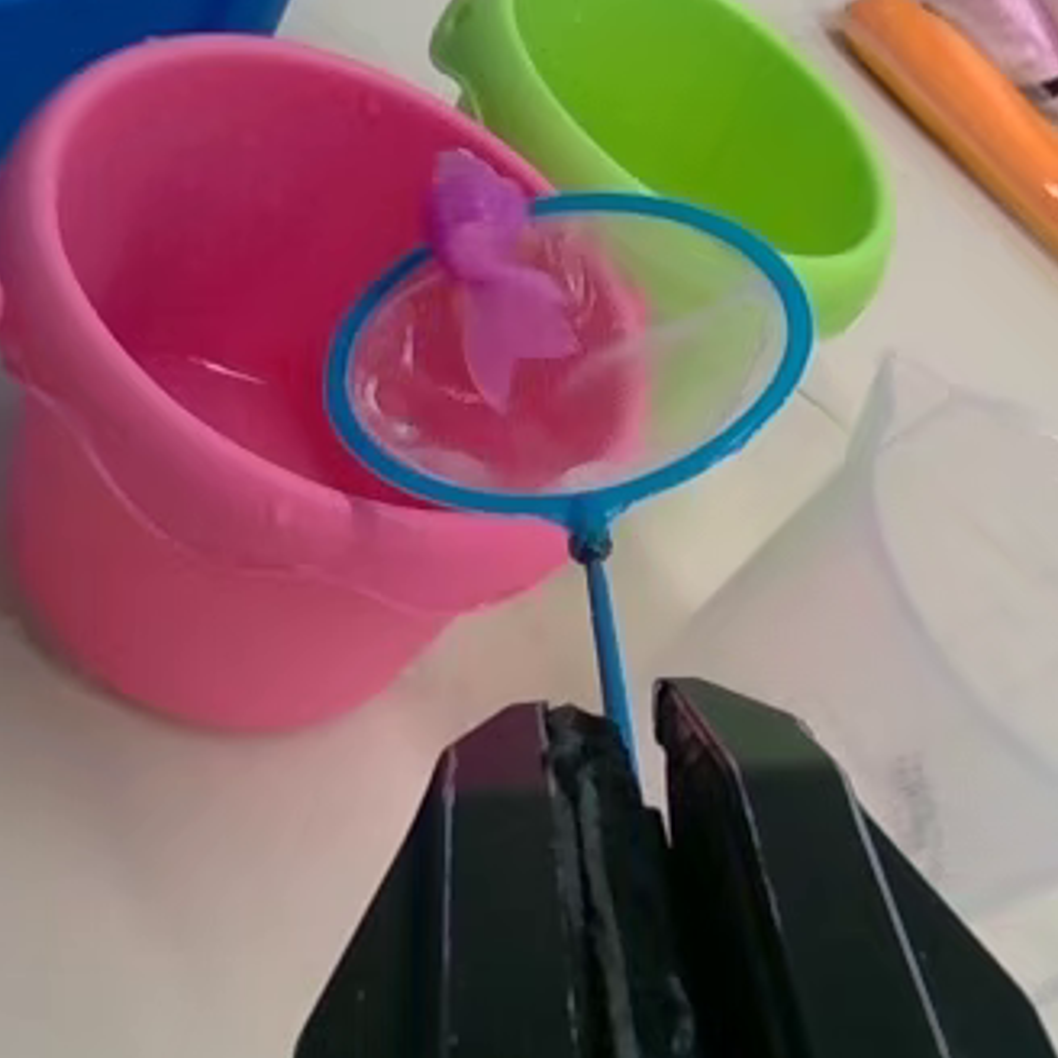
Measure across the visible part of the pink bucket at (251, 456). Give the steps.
Real span ≈ 12.5 cm
Opposite edges: (218, 39), (274, 730)
Apparent span = sqrt((274 - 218)^2 + (730 - 39)^2) = 693 px
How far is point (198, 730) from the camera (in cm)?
24.9
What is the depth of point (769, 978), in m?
0.061
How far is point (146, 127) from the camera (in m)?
0.220
